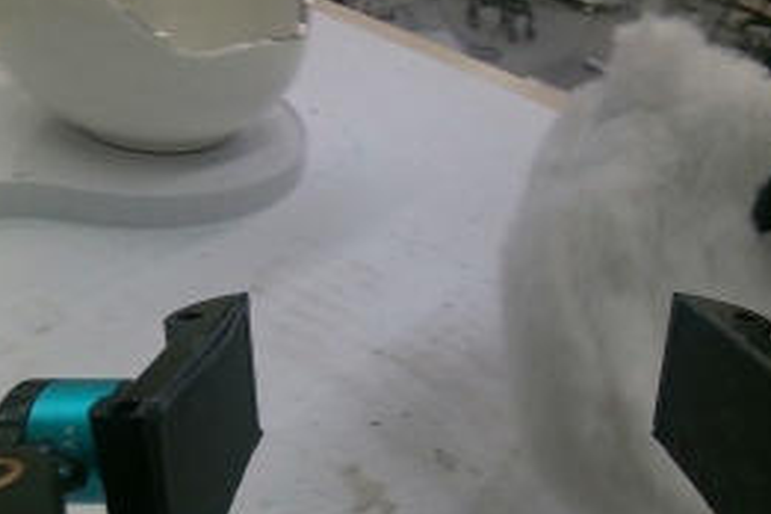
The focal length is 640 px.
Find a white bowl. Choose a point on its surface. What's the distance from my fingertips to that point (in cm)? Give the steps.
Where the fingertips would meet: at (456, 373), depth ≈ 11.4 cm
White bowl: at (160, 57), depth ≈ 23.5 cm
Forward = object depth - fingertip depth = 23.5 - 11.4 = 12.1 cm
Right of the fingertips ≈ -9.9 cm
Down from the fingertips ≈ -10.8 cm
Total distance = √(forward² + right² + down²) = √(12.1² + (-9.9)² + (-10.8)²) = 19.0 cm
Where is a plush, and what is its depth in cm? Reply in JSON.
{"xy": [677, 131], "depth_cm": 17.0}
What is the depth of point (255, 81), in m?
0.267
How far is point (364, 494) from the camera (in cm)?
19.2
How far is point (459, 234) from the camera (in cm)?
32.7
